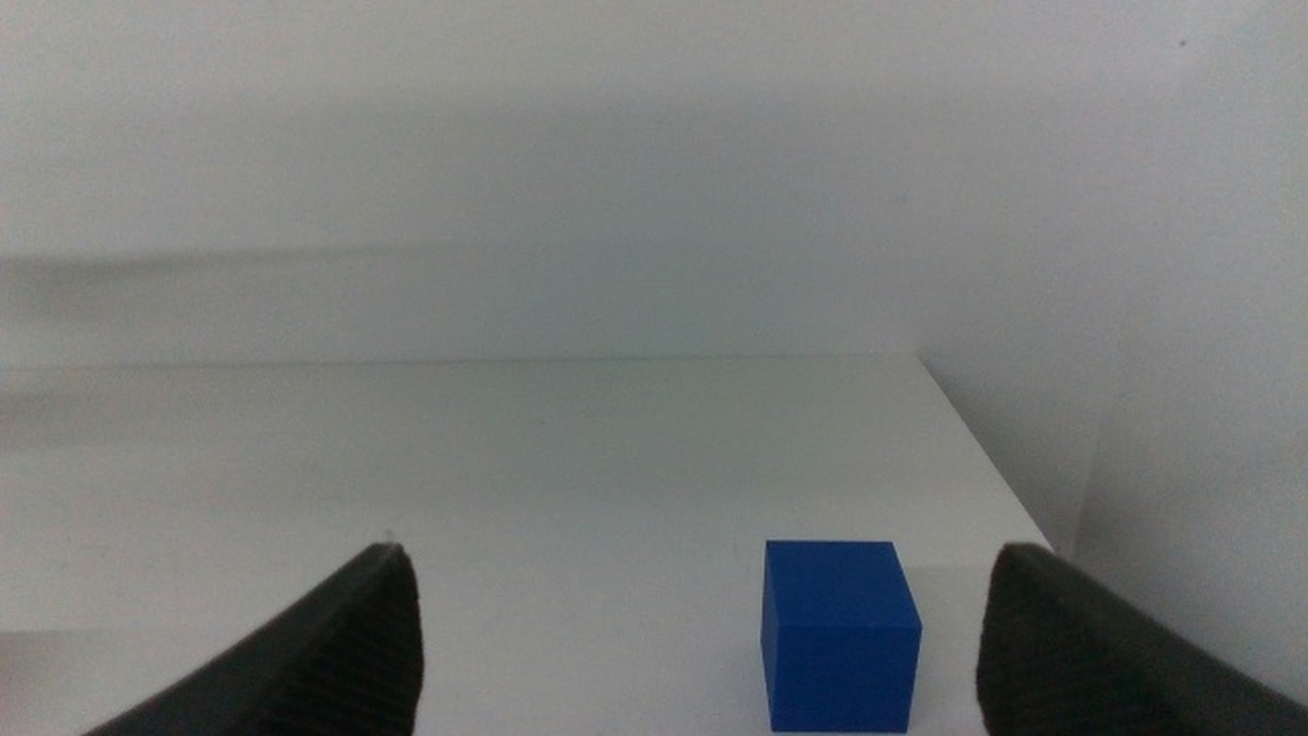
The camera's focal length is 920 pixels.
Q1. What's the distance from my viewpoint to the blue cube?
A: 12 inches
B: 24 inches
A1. A

